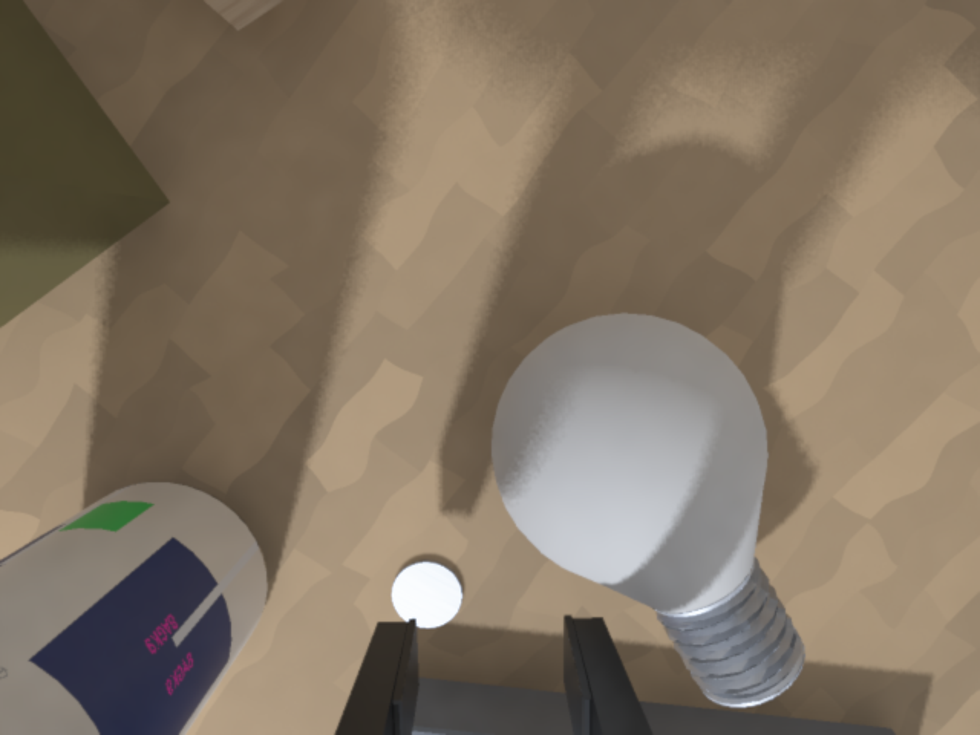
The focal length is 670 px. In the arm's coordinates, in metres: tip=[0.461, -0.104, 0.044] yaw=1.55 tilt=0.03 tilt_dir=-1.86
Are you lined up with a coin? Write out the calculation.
Coin: at (427, 593)
Where the gripper would land: (492, 582)
Gap right in the picture ≈ -0.017 m
Gap up in the picture ≈ -0.002 m
Picture right, in the arm's axes = (cos(yaw), sin(yaw)) = (cos(1.55), sin(1.55)) = (0.021, 1.000)
Picture up, in the arm's axes = (-sin(yaw), cos(yaw)) = (-1.000, 0.021)
Move = gap right × picture right + gap up × picture up = -0.017 × (0.021, 1.000) + (-0.002) × (-1.000, 0.021) = (0.002, -0.017) m
Target = tip + move = (0.461, -0.104) + (0.002, -0.017) = (0.463, -0.121) m
Distance to move = √(0.002² + (-0.017)²) = 0.017 m
Lined up (within 0.02 m)? 0.017 < 0.02, so yes
